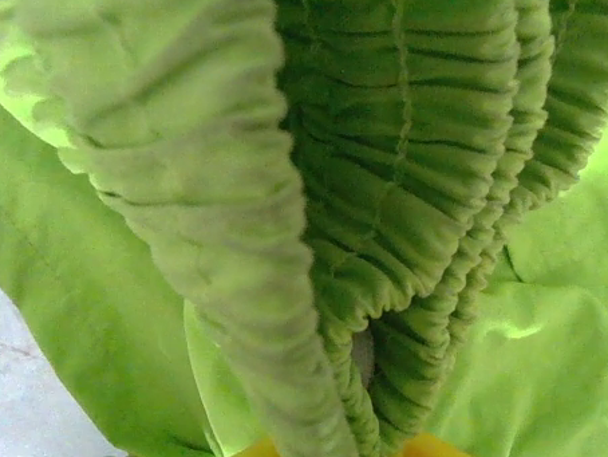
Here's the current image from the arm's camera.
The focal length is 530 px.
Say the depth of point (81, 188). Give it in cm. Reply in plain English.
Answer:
It's 21.0 cm away.
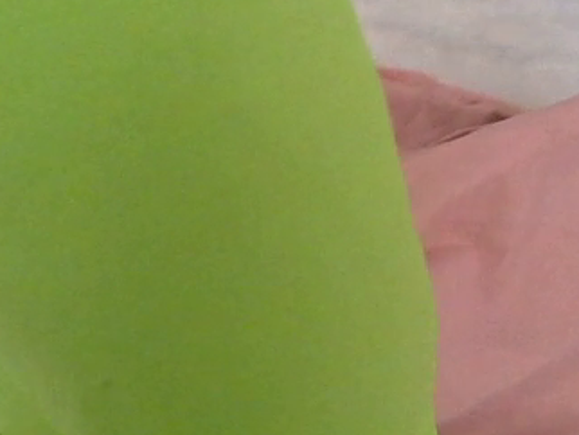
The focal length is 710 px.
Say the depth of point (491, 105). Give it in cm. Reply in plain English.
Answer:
It's 41.8 cm away.
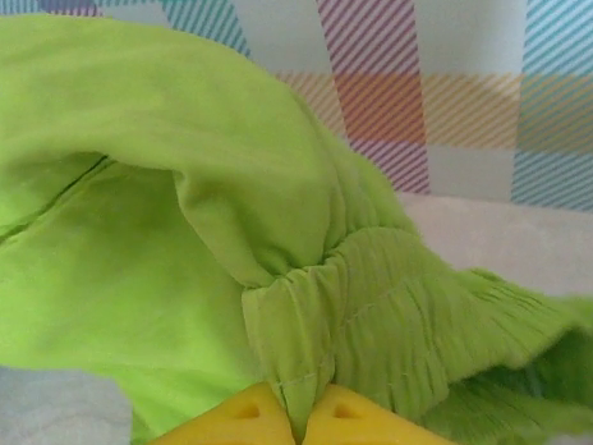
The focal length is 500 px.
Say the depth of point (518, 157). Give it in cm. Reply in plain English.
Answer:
It's 50.2 cm away.
